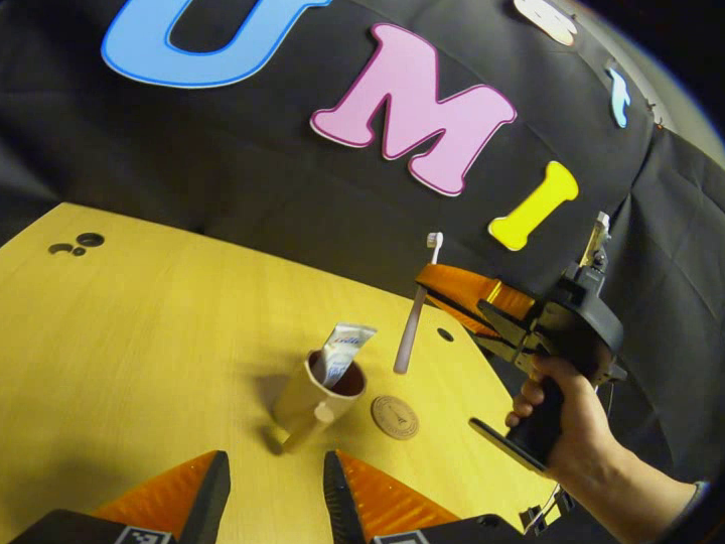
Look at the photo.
quick check: the wooden desktop at (95,367) or point (123,348) closer to cam?
A) point (123,348)
B) the wooden desktop at (95,367)
Answer: B
quick check: the round brown coaster at (395,416) or the white toothpaste tube at (341,348) closer to cam?
A) the round brown coaster
B) the white toothpaste tube
Answer: B
quick check: point (389,519) or point (200,405) closer to cam?
A) point (200,405)
B) point (389,519)
Answer: B
quick check: point (32,178) or point (138,398) closer to cam?
A) point (138,398)
B) point (32,178)
Answer: A
quick check: point (99,305) or point (240,276) closer to cam?
A) point (240,276)
B) point (99,305)
Answer: B
Give an estimate of the distance between the white toothpaste tube at (341,348) and point (240,276).
A) 13.1 in
B) 21.3 in
Answer: A
